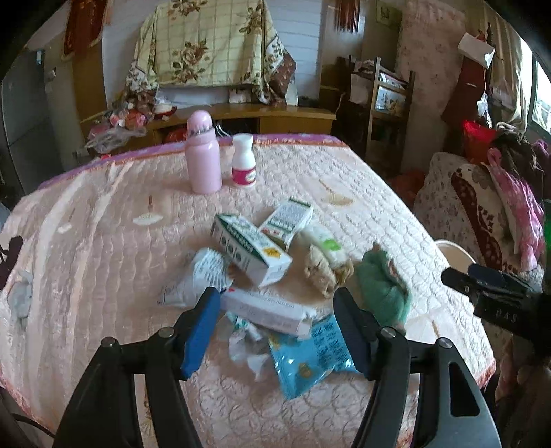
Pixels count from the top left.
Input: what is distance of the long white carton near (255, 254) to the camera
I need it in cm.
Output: 24.6 cm
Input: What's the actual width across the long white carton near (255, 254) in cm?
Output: 5.5 cm
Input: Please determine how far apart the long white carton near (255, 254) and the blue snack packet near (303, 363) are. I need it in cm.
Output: 13.3 cm
